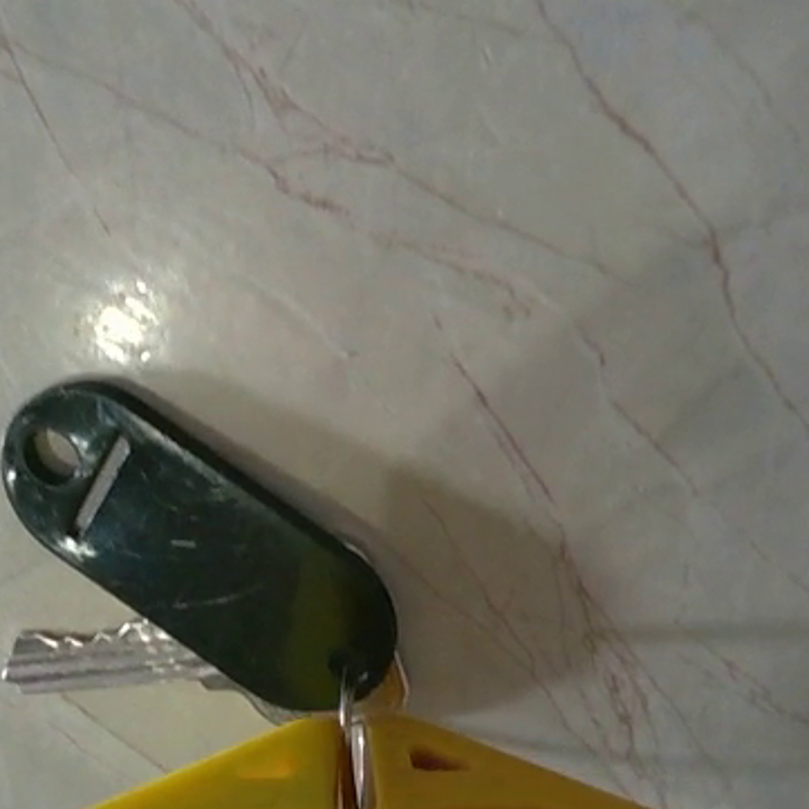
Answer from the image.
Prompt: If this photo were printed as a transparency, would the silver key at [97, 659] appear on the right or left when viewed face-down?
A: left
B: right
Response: B

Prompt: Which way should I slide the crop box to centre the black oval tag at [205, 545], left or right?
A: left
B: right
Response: A

